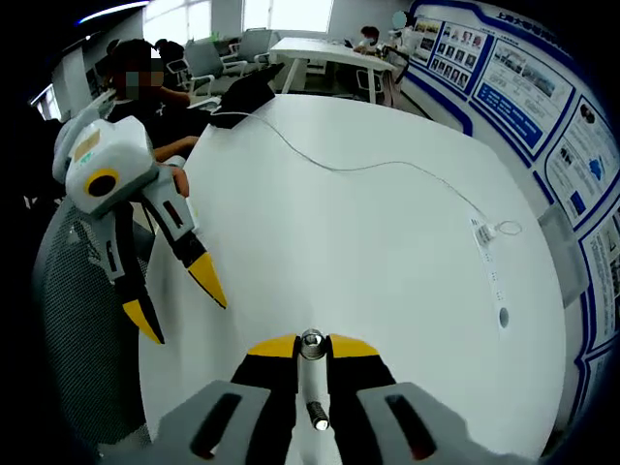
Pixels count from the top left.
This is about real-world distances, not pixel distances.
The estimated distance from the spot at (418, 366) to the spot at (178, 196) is 0.32m.
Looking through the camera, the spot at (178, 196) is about 0.14m away.
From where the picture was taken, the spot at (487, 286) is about 0.27m away.
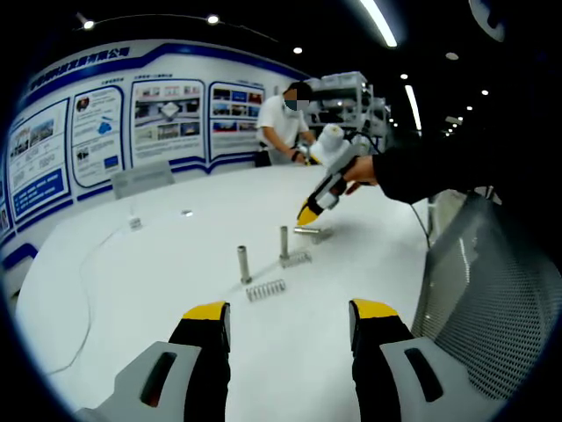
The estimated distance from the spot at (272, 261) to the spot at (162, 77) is 2.35m.
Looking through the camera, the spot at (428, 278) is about 0.27m away.
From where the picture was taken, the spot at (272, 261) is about 0.30m away.
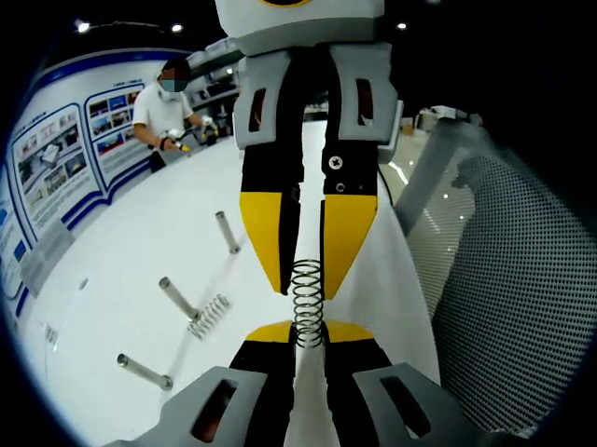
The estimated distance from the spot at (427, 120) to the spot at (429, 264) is 5.43m.
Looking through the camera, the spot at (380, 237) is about 0.24m away.
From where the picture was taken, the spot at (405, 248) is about 0.21m away.
